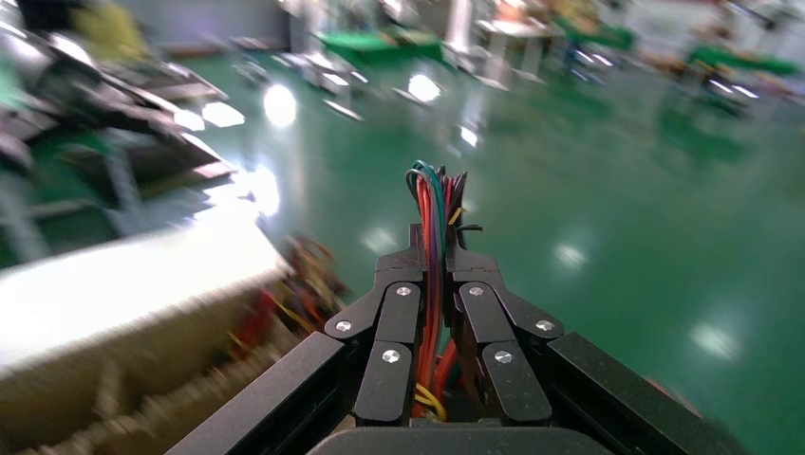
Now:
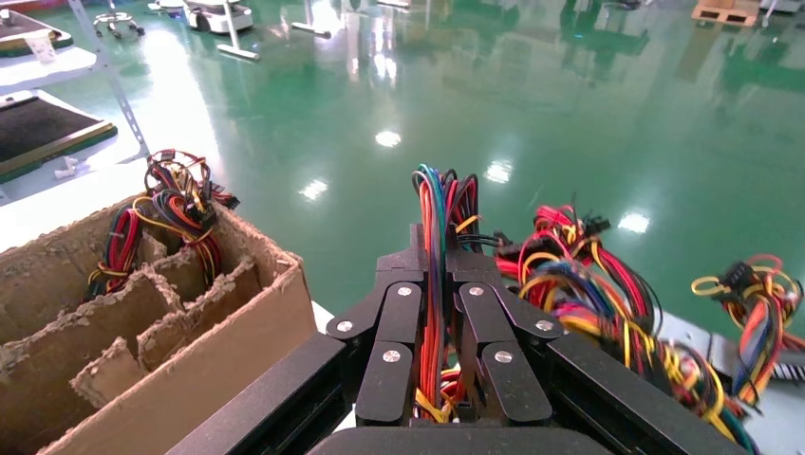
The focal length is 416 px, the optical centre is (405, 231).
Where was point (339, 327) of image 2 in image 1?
on the gripper
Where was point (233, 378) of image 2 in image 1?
out of view
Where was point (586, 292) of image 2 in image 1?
out of view
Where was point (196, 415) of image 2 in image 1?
out of view
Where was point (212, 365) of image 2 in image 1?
out of view
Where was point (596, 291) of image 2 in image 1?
out of view
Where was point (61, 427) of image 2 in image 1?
out of view
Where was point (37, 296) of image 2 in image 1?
[177, 346]
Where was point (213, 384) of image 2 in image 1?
out of view
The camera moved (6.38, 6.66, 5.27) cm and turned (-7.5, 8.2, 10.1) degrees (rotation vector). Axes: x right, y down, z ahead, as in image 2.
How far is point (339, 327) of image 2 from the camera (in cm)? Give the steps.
Same point in image 1: it moves with the camera, so can't triangulate
Estimated depth ≈ 10.2 cm
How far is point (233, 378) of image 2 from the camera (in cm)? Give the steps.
Same point in image 1: out of view, so can't triangulate
Estimated depth ≈ 39.6 cm
